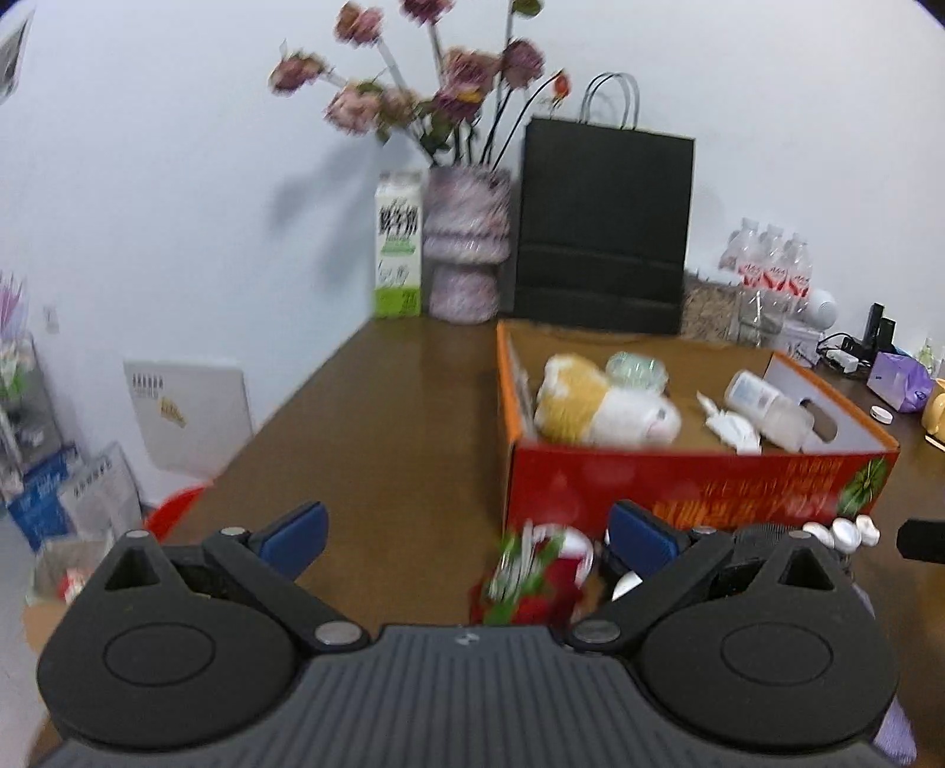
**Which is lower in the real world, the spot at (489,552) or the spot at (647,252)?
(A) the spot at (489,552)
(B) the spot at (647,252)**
(A) the spot at (489,552)

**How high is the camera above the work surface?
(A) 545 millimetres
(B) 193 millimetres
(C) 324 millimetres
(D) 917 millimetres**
(B) 193 millimetres

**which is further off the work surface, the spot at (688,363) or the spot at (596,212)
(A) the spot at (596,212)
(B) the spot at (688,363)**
(A) the spot at (596,212)

